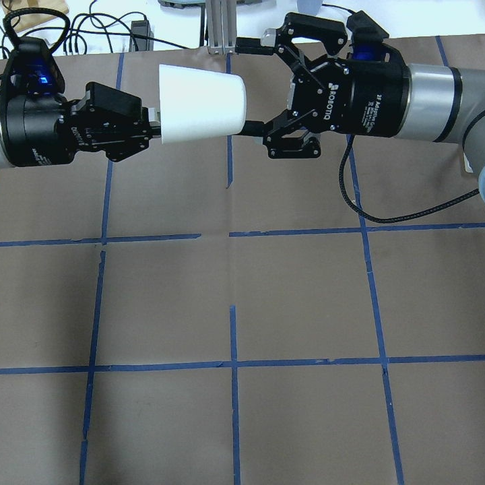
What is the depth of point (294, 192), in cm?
91.1
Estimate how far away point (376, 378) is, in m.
0.766
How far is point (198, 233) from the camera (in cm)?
89.3
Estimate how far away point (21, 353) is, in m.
0.807
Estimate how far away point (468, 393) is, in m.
0.747
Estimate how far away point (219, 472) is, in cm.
71.8
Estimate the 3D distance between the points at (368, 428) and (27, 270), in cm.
65.2
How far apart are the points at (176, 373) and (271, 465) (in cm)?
20.3
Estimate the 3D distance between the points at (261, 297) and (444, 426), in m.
0.349
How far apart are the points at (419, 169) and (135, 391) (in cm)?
66.9
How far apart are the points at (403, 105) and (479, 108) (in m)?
0.069
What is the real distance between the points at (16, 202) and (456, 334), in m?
0.851
